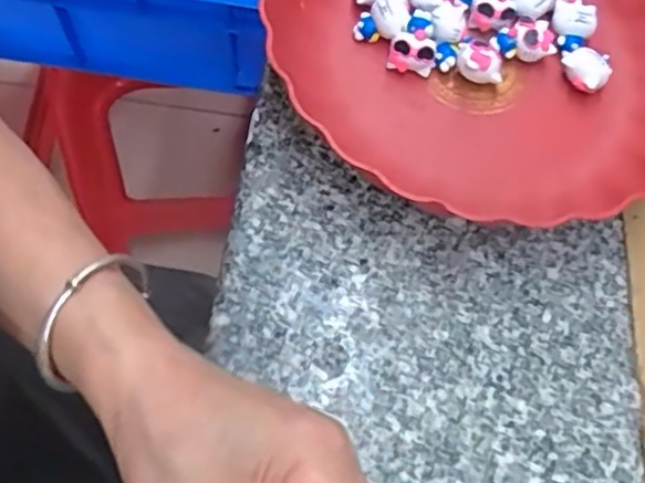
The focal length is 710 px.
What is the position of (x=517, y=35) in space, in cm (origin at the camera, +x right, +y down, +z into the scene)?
(11.4, -12.0, 39.5)

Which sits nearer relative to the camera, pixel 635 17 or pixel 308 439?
pixel 308 439

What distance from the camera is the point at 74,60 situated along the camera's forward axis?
2.168 ft

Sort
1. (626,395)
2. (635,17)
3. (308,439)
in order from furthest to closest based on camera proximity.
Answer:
(635,17) > (626,395) > (308,439)

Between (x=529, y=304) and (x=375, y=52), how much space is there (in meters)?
0.17

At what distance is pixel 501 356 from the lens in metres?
0.35

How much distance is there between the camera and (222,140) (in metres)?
1.23

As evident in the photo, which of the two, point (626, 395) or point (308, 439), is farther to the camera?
point (626, 395)

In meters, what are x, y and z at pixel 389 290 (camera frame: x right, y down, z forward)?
(0.034, 0.023, 0.356)

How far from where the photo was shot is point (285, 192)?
0.37 meters

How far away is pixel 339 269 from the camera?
0.36 m

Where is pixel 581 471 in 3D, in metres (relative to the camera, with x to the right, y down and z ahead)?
(0.118, 0.102, 0.329)

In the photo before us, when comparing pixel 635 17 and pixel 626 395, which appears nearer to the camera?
pixel 626 395

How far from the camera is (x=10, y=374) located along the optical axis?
0.38 m

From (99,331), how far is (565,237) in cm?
23.4

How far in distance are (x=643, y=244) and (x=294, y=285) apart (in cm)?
18.4

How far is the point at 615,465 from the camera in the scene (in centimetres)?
33.0

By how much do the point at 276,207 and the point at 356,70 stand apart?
3.89 inches

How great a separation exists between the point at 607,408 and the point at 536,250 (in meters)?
0.08

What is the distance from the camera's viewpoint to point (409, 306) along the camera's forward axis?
1.159ft

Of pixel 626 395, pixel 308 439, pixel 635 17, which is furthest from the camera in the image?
pixel 635 17

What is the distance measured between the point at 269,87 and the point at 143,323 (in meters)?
0.16

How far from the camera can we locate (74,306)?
11.22 inches
